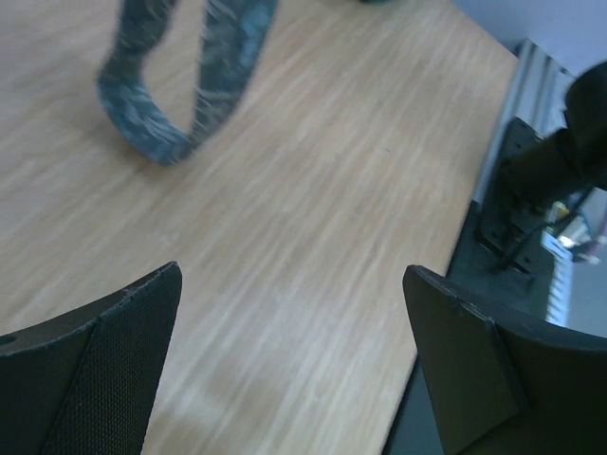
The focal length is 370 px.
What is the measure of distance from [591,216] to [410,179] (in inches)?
10.07

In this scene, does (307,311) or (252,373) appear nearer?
(252,373)

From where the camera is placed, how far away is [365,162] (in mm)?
329

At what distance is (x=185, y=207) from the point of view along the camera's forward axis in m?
0.25

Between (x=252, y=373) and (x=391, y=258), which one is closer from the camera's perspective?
(x=252, y=373)

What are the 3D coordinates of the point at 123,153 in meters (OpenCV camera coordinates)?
(-0.120, -0.051, 0.247)

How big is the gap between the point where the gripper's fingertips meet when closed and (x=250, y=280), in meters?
0.10

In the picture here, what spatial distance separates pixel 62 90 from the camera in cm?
24.7

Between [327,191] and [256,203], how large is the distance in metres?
0.06

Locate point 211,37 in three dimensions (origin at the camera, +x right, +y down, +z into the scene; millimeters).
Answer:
(-39, -82, 158)

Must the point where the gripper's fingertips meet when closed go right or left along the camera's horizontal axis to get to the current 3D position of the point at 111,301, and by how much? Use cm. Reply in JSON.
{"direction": "left", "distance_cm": 5.1}

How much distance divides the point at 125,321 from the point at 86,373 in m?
0.02

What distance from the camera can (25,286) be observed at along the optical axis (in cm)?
19.6

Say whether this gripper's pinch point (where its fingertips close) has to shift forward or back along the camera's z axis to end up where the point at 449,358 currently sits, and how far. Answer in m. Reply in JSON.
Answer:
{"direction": "back", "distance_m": 0.040}

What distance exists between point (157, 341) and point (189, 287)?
0.11 meters

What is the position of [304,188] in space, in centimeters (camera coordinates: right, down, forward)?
(0.0, -3.2, 29.3)

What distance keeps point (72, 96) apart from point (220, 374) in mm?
208

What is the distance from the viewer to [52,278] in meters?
0.20

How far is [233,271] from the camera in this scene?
0.799ft

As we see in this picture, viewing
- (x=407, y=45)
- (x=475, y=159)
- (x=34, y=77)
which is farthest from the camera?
(x=407, y=45)

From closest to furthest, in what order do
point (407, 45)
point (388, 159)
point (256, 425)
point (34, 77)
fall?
point (256, 425)
point (34, 77)
point (388, 159)
point (407, 45)

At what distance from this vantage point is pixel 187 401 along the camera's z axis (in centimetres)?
20.4

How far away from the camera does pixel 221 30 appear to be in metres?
0.15

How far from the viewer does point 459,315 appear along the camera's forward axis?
102 mm

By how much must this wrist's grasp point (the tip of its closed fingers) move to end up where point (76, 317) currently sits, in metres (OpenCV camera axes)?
(-0.054, 0.004, -0.057)

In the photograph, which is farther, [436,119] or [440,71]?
[440,71]

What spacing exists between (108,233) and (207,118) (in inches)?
3.82
